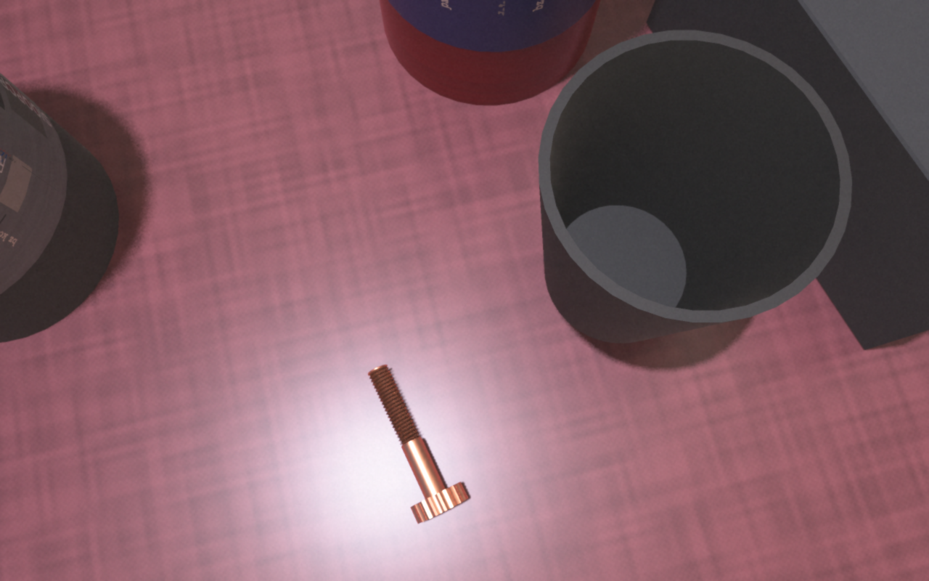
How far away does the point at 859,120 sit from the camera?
0.227m

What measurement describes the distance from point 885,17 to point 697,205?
0.078 meters

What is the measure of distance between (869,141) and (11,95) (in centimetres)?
26.0

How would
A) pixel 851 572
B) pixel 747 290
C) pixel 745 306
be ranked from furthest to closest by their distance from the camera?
pixel 851 572
pixel 747 290
pixel 745 306

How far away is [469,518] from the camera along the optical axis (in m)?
0.268

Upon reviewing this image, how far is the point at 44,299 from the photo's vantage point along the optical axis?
0.266m

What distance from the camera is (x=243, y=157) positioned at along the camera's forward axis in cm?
30.0

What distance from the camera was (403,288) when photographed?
288 mm

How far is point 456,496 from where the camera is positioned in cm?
25.4

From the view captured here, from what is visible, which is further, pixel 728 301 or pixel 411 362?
pixel 411 362

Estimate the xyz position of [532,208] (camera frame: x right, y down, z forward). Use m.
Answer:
(0.026, -0.032, 0.295)

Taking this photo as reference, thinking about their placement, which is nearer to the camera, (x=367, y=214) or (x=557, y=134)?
(x=557, y=134)

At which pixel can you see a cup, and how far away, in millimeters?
(686, 187), 264 millimeters

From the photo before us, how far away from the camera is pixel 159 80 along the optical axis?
308mm

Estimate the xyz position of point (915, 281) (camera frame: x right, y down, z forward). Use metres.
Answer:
(0.142, -0.003, 0.238)

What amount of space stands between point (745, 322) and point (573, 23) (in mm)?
127

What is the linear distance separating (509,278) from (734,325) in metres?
0.086

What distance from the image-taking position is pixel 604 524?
10.53 inches
